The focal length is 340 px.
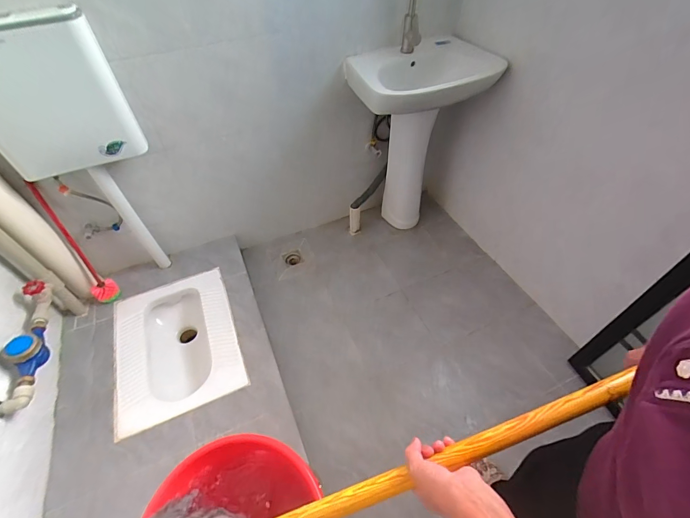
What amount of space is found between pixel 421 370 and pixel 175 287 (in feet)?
3.555

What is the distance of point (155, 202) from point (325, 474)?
1208 mm

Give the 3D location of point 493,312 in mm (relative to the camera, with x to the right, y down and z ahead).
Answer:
(658, 236, 1522)

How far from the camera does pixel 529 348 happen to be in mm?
1380

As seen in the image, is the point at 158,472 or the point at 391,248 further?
the point at 391,248

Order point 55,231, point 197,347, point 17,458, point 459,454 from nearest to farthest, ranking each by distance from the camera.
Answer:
point 459,454 → point 17,458 → point 55,231 → point 197,347

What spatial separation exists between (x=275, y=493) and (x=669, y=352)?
74.5 centimetres

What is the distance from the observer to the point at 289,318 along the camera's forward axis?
4.759 ft

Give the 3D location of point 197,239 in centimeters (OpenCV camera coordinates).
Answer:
(-69.0, -9.1, 158.3)

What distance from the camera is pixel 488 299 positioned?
1.576 metres

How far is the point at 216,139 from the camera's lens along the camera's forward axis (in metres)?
1.330

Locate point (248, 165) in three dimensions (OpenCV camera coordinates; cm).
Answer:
(-42.8, -41.5, 150.4)

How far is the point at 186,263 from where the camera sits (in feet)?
5.175

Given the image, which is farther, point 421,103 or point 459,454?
point 421,103

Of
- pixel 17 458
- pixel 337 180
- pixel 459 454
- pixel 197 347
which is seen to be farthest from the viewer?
pixel 337 180

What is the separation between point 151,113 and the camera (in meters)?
1.149

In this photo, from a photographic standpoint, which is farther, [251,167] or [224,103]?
[251,167]

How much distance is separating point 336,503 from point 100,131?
1165mm

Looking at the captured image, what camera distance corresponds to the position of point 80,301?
1370 mm

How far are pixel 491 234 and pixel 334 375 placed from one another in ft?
3.325

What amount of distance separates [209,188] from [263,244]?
0.426 meters

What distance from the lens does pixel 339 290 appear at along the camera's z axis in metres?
1.616

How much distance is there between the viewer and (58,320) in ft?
4.326
